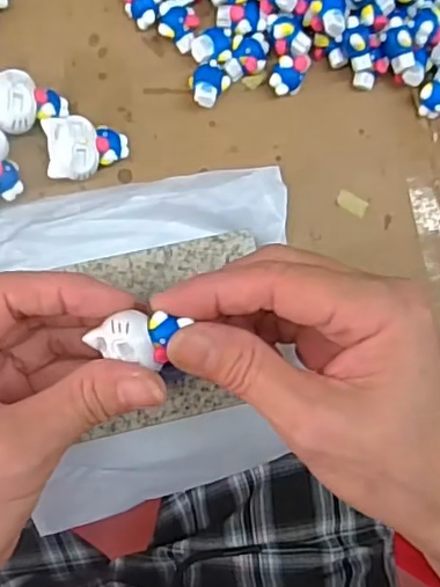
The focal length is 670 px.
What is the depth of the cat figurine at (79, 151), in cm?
28.7
